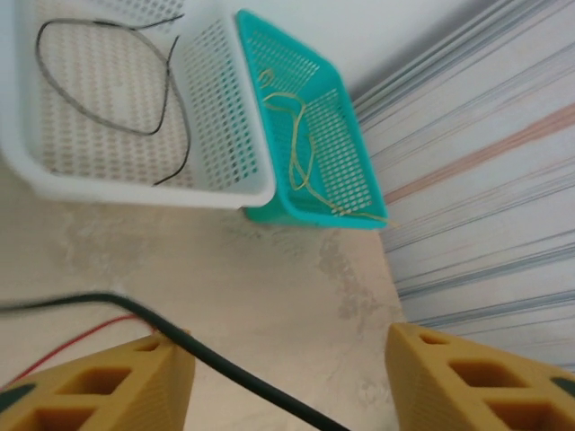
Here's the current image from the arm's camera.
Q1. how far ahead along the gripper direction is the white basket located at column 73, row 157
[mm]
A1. 283 millimeters

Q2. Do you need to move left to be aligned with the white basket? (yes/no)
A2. yes

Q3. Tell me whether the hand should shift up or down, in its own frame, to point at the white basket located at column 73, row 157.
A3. down

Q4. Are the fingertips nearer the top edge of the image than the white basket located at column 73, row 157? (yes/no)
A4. no

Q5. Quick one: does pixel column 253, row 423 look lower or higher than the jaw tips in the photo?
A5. lower

